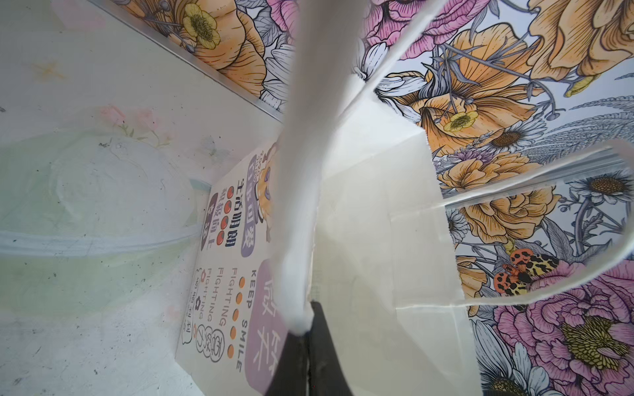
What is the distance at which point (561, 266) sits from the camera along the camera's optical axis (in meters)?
0.56

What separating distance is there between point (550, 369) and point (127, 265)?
34.99 inches

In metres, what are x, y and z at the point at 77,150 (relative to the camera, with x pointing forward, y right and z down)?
(0.254, -0.265, -0.043)

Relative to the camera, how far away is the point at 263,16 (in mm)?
345

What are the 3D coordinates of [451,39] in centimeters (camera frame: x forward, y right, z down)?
(35.4, 22.8, -22.6)

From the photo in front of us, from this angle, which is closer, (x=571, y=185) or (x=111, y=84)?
(x=111, y=84)

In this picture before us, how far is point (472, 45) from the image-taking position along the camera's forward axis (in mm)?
360

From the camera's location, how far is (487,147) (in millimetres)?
558

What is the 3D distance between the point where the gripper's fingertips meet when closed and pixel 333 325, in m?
0.17

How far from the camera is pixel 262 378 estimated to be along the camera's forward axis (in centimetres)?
13.1

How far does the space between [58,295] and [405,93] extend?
564 millimetres

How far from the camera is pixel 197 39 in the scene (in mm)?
384

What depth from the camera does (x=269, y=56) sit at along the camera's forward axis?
15.74 inches

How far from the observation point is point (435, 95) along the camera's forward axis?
0.44 metres

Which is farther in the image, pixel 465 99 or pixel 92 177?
pixel 465 99

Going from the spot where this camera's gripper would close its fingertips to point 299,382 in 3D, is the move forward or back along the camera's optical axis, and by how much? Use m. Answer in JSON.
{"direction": "back", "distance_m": 0.035}

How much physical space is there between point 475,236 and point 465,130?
0.38 meters

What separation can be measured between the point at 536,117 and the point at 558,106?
3.4 cm

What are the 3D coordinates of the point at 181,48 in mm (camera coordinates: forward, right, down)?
(391, -224, -234)

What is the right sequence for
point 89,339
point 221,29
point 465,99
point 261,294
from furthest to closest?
1. point 465,99
2. point 221,29
3. point 89,339
4. point 261,294

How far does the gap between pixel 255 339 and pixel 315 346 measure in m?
0.10

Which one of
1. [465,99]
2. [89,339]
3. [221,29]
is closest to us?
[89,339]

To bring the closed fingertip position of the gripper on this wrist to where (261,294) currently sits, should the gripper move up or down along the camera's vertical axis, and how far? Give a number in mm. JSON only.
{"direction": "down", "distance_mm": 19}

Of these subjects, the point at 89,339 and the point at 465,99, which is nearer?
the point at 89,339

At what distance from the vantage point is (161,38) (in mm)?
371

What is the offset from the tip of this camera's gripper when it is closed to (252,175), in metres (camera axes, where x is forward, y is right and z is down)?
(0.133, -0.057, -0.065)

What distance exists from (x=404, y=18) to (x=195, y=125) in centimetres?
35.5
